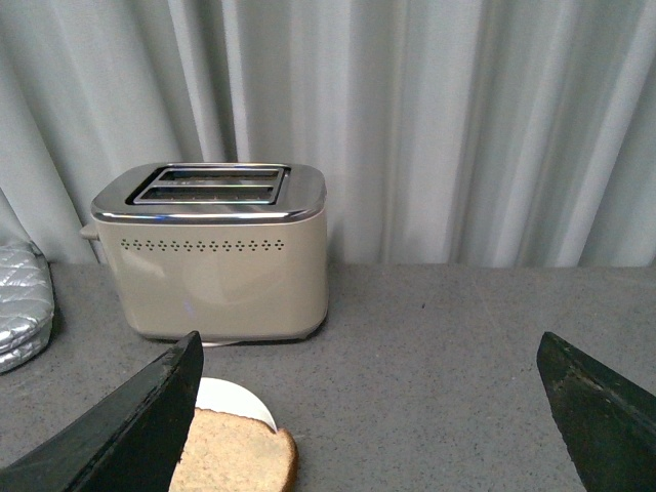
Input: From the camera's view, if a tape measure were pulled out from the gripper to reach the bread seen at x=234, y=464, which way would it extend, left or right?
Output: left
Input: Camera's-eye view: which sideways move, left or right, would carry the gripper clear of the toaster seen at x=220, y=267?
Output: right
